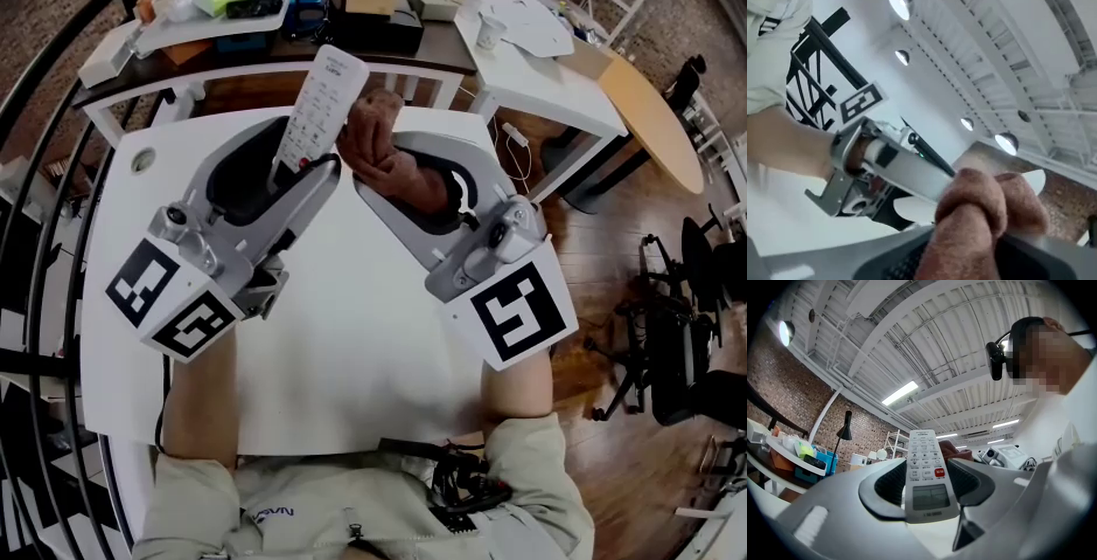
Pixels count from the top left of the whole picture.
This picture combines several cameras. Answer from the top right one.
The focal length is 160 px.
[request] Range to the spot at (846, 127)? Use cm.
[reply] 18 cm.
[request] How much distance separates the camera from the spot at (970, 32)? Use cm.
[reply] 244 cm.
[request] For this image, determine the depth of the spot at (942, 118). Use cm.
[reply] 633 cm.
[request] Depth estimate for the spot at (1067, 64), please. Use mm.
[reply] 1229 mm.
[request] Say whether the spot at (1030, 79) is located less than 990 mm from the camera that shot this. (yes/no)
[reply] No.
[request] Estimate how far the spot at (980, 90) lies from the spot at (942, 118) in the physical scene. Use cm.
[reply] 217 cm.
